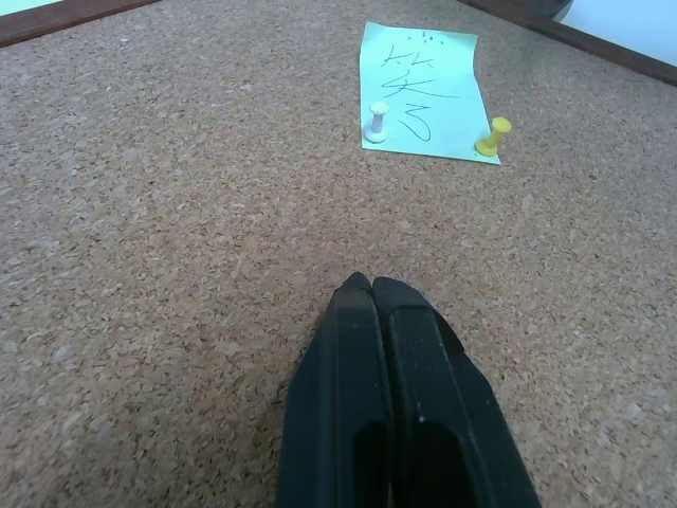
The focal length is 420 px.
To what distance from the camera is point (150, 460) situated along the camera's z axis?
0.079 metres

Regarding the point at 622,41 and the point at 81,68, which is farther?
the point at 622,41

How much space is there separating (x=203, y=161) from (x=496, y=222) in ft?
0.310

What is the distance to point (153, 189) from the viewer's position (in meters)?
0.120

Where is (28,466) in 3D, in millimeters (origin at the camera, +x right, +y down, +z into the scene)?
(-57, 38, 76)

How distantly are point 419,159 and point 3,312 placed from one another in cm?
12.6

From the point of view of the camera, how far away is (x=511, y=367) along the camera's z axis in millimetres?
100

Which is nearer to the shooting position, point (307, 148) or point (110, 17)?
point (307, 148)

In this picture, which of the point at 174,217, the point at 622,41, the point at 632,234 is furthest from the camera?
the point at 622,41

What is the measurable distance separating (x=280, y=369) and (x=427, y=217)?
0.215 feet

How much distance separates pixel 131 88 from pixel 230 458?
13.3 centimetres

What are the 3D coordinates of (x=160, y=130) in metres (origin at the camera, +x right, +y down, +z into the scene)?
(-0.059, -0.043, 0.136)

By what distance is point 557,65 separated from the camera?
8.11 inches

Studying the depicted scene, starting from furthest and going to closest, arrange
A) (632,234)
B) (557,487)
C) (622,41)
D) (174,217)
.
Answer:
(622,41) → (632,234) → (174,217) → (557,487)

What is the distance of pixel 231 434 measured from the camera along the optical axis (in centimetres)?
8.4

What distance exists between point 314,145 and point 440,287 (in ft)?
0.216

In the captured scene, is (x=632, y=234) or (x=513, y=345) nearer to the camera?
(x=513, y=345)

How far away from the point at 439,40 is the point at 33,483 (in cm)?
21.9

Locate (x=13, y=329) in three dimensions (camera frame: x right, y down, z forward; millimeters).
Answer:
(-72, 15, 90)

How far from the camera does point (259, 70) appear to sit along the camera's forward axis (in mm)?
166

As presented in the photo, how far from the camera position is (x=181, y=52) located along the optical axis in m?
0.167

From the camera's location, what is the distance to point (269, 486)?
0.079m

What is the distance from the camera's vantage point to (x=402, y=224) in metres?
0.124
